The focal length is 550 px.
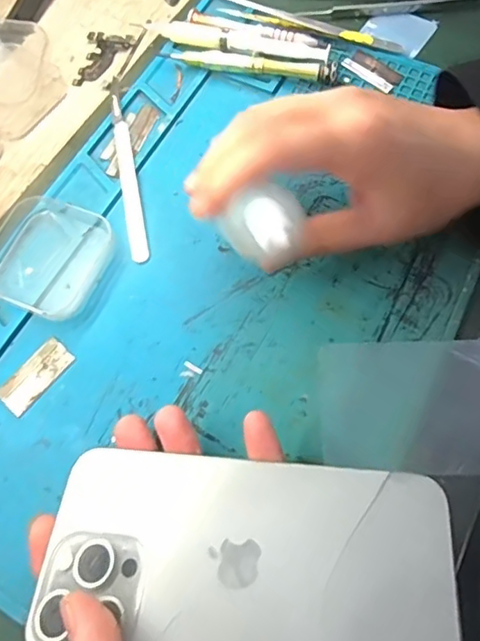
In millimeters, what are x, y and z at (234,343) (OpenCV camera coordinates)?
(-3, 10, 295)

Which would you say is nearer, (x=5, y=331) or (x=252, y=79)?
(x=5, y=331)

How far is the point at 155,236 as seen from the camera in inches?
12.46

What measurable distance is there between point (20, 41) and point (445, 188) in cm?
30.8

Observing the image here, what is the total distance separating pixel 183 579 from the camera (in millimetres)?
228

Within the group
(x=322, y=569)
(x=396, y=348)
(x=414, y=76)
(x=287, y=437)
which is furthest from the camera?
(x=414, y=76)

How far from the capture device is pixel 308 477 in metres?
0.238

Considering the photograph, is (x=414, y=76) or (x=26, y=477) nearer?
(x=26, y=477)

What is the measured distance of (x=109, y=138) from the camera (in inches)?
13.26

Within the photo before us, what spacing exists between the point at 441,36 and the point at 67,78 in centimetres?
26.7

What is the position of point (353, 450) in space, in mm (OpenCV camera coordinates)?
(48, 52, 239)

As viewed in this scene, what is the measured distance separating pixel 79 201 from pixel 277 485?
200 mm

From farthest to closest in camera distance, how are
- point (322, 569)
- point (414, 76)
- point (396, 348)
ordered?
point (414, 76)
point (396, 348)
point (322, 569)

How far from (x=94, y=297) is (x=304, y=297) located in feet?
0.381

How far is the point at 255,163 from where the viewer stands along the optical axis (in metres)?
0.219

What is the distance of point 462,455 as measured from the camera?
229 mm

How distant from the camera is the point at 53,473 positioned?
28.4 centimetres

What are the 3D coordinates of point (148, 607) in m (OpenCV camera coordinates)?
(-0.034, 0.104, 0.225)

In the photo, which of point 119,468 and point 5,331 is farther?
point 5,331

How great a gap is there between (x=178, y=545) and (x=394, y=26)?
1.137 feet

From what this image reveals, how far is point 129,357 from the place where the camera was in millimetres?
297

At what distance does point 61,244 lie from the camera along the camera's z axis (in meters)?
0.317

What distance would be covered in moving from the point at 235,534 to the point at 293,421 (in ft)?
0.215
